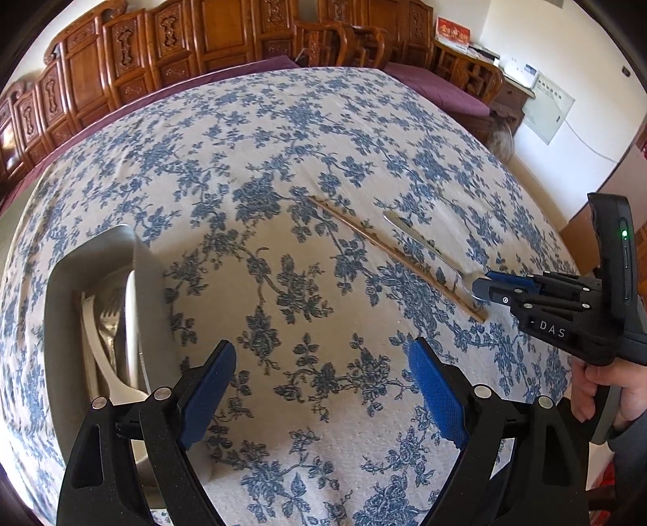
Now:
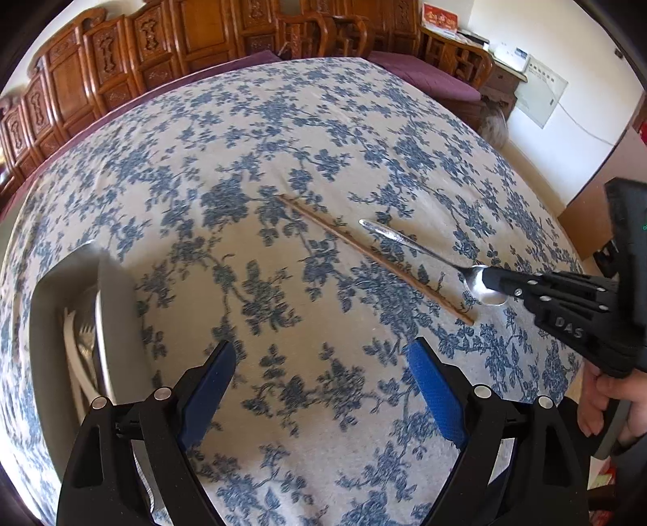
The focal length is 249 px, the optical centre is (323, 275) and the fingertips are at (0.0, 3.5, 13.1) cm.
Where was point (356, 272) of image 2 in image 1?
[382, 270]
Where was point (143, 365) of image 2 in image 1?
[170, 351]
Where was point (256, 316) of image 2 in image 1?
[290, 306]
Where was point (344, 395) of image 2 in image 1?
[371, 381]
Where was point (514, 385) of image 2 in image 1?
[519, 380]
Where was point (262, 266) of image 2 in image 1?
[296, 261]
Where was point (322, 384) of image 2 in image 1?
[351, 372]
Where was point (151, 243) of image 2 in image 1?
[181, 233]
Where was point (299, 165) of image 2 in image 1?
[327, 169]
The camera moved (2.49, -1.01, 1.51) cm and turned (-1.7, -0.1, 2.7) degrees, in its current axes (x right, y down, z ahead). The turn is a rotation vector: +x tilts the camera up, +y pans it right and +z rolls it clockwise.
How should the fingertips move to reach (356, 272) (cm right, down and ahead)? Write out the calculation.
Match in image 1: (382, 270)
Lens distortion: small
Without the rotation = (382, 270) rotated by (1.7, 0.1, -2.7) degrees = (382, 260)
Shift in x = 382 − 356 = 26 px
Pixels from centre = 382 − 323 = 59 px
Depth = (focal length × move right − pixels from centre × move ahead) ÷ shift = (249 × 2.49 − 59 × 1.51) ÷ 26 = (620.01 − 89.09) ÷ 26 = 530.92 ÷ 26 = 20.4 cm
Right of the camera = (x − centre x) × depth ÷ focal length = (356 − 323) × 20.4 ÷ 249 = 2.7 cm
Down from the camera = (y − centre y) × depth ÷ focal length = (272 − 275) × 20.4 ÷ 249 = -0.2 cm
Offset = (right, down, depth) − fingertips = (2.7, -0.2, 20.4) − (0.0, 3.5, 13.1) = (2.7, -3.7, 7.3) cm
Between the fingers? no
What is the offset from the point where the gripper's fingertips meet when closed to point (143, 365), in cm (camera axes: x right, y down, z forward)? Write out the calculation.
Match in image 1: (170, 351)
Lens distortion: too large to triangulate
Depth by eye ≈ 14.2 cm
Right of the camera ≈ -13.5 cm
Down from the camera ≈ 6.8 cm
Offset = (right, down, depth) − fingertips = (-13.5, 6.8, 14.2) − (0.0, 3.5, 13.1) = (-13.5, 3.3, 1.1) cm
Between the fingers? no
